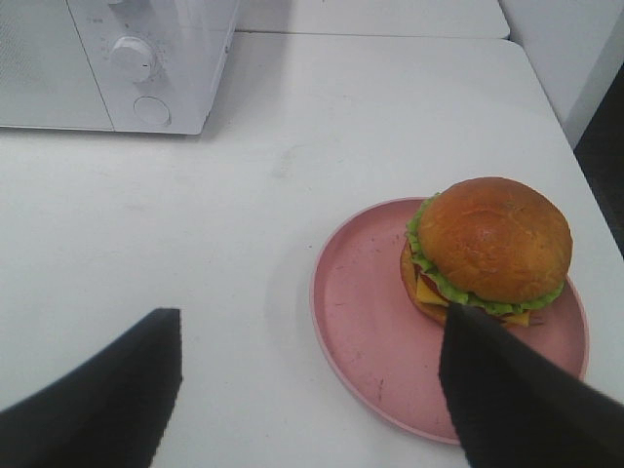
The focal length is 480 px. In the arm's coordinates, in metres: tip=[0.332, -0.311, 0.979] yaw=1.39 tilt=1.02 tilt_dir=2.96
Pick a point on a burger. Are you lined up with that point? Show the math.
Burger: at (487, 249)
Going straight down, the gripper lands: below the picture
Gap right in the picture ≈ 0.124 m
Gap up in the picture ≈ 0.133 m
Picture right, in the arm's axes = (cos(yaw), sin(yaw)) = (cos(1.39), sin(1.39)) = (0.180, 0.984)
Picture up, in the arm's axes = (-sin(yaw), cos(yaw)) = (-0.984, 0.180)
Move = gap right × picture right + gap up × picture up = 0.124 × (0.180, 0.984) + 0.133 × (-0.984, 0.180) = (-0.109, 0.146) m
Goal = tip + move = (0.332, -0.311) + (-0.109, 0.146) = (0.223, -0.165) m
Distance to move = √((-0.109)² + 0.146²) = 0.182 m
Lined up (within 0.02 m)? 0.182 ≥ 0.02, so no
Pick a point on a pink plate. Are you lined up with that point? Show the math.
Pink plate: at (366, 332)
Going straight down, the gripper lands: below the picture
Gap right in the picture ≈ 0.050 m
Gap up in the picture ≈ 0.111 m
Picture right, in the arm's axes = (cos(yaw), sin(yaw)) = (cos(1.39), sin(1.39)) = (0.180, 0.984)
Picture up, in the arm's axes = (-sin(yaw), cos(yaw)) = (-0.984, 0.180)
Move = gap right × picture right + gap up × picture up = 0.050 × (0.180, 0.984) + 0.111 × (-0.984, 0.180) = (-0.100, 0.069) m
Goal = tip + move = (0.332, -0.311) + (-0.100, 0.069) = (0.232, -0.242) m
Distance to move = √((-0.100)² + 0.069²) = 0.121 m
Lined up (within 0.02 m)? 0.121 ≥ 0.02, so no
